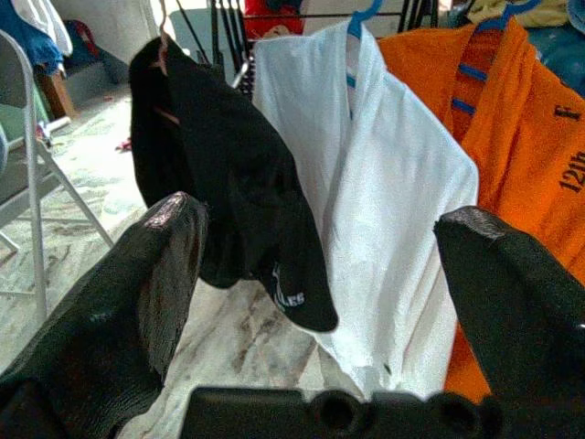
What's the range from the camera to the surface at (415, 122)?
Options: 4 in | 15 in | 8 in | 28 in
15 in
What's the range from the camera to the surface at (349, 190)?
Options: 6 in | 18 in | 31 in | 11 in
18 in
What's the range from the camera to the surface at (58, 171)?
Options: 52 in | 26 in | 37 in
37 in
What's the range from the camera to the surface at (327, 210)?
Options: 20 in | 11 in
20 in
